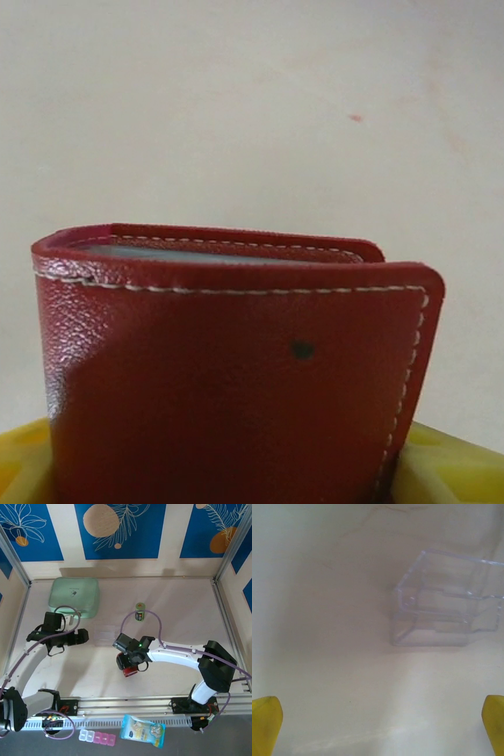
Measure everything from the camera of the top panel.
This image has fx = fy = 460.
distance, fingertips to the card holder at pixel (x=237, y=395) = 3.3 cm
